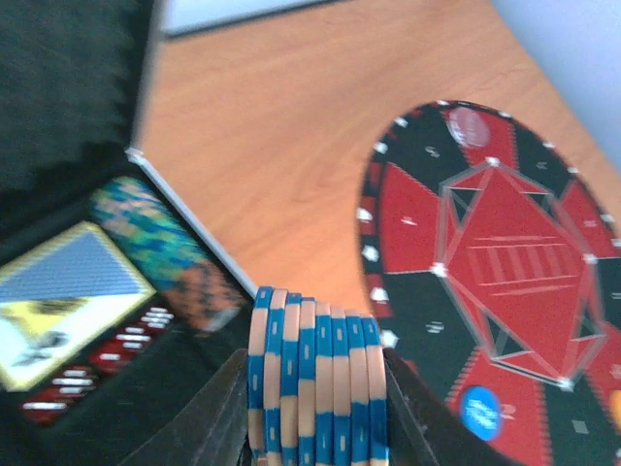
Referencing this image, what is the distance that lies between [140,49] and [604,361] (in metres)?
0.600

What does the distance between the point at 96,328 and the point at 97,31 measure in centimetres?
17.3

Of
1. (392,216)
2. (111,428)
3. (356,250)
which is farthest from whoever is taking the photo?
(392,216)

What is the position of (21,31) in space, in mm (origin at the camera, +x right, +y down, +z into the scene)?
(-105, -74, 138)

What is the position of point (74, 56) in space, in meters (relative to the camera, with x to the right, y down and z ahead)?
(-0.103, -0.078, 0.166)

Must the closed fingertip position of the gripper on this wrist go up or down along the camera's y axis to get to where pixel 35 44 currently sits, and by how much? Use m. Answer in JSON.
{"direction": "up", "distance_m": 0.109}

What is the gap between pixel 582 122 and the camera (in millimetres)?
679

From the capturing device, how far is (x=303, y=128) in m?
0.403

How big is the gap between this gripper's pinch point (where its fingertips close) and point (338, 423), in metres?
0.021

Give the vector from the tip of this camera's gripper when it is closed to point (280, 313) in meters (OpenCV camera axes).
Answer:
(-0.007, -0.018, -0.013)

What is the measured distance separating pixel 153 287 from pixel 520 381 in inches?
15.22

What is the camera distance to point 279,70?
41.7 cm

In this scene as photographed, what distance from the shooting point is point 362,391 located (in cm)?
7.5

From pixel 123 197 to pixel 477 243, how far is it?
15.08 inches

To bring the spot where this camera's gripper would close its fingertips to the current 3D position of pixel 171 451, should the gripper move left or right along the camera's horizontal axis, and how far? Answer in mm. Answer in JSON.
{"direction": "left", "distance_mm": 20}

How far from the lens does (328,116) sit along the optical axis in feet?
1.390

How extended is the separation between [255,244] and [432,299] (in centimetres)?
19.4

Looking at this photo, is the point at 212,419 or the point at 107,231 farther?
the point at 107,231

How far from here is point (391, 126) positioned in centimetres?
45.8

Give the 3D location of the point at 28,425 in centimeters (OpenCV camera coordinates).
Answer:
(-16.2, 11.1, 21.8)

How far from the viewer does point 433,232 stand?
0.427m

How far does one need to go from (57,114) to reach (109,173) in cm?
7.4

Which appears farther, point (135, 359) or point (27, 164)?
point (135, 359)

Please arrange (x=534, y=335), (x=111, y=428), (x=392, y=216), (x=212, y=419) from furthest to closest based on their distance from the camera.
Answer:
1. (x=534, y=335)
2. (x=392, y=216)
3. (x=111, y=428)
4. (x=212, y=419)

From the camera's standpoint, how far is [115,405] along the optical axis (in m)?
0.249

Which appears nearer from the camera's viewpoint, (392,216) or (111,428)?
(111,428)

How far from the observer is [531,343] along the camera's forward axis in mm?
433
